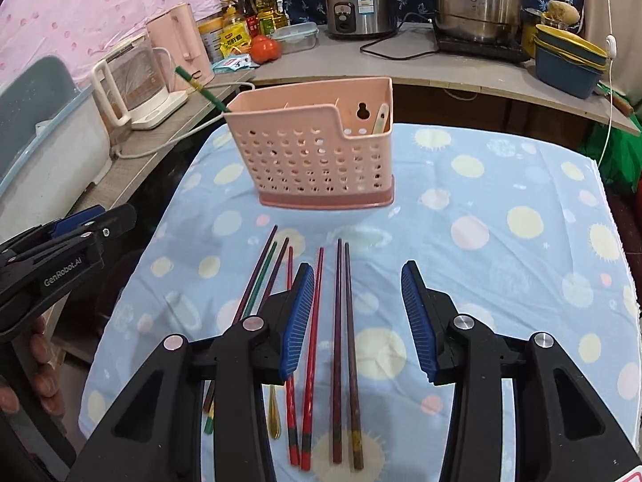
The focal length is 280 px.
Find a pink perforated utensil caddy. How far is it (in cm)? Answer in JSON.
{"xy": [316, 152], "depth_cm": 28.8}
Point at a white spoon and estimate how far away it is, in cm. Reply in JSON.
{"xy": [380, 119], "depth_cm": 30.8}
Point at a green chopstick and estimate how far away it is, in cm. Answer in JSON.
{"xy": [200, 88], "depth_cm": 23.7}
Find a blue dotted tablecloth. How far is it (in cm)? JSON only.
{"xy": [511, 242], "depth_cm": 28.4}
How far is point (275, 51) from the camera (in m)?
0.705
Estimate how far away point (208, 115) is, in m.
0.546
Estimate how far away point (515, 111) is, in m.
0.642
